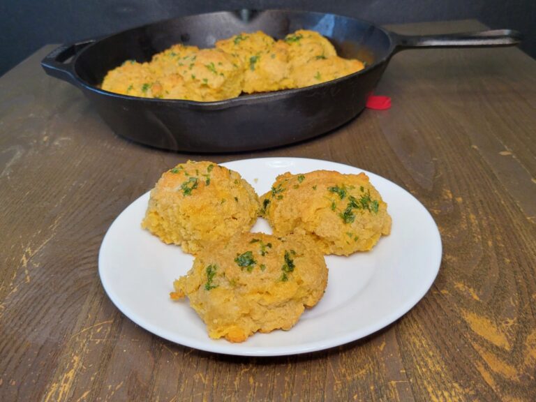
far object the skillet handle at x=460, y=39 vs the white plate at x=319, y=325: The skillet handle.
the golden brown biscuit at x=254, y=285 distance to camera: 47.3 cm.
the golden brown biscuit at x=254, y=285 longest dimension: 10.2 cm.
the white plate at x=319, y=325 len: 23.1 cm.
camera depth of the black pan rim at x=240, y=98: 62.8 cm.
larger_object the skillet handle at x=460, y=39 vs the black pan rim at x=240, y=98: The black pan rim.
